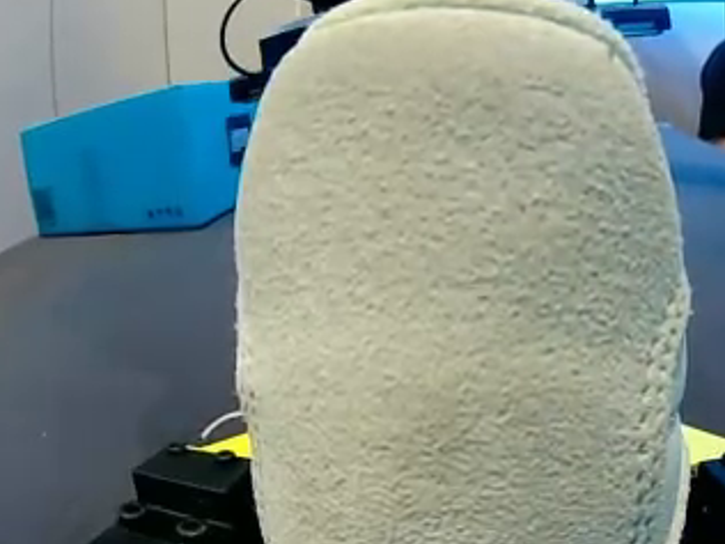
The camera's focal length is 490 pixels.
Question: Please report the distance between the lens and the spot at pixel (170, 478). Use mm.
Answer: ~73 millimeters

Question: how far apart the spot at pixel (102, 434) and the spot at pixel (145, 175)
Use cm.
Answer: ~34.6 centimeters

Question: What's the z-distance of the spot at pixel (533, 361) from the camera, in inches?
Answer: ~1.8 inches

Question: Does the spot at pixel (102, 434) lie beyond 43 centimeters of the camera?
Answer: No

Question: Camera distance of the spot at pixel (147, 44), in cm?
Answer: ~216.2 centimeters

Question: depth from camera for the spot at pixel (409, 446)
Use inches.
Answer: ~1.9 inches

